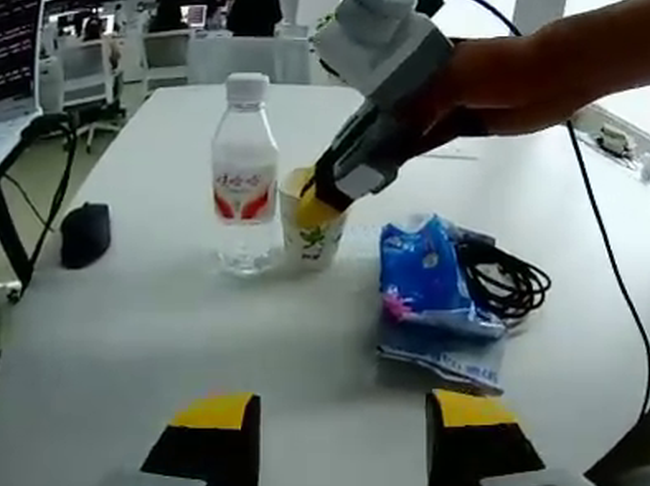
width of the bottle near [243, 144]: 0.049 metres
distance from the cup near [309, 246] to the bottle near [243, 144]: 0.111 metres
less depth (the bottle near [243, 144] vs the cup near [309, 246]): The bottle
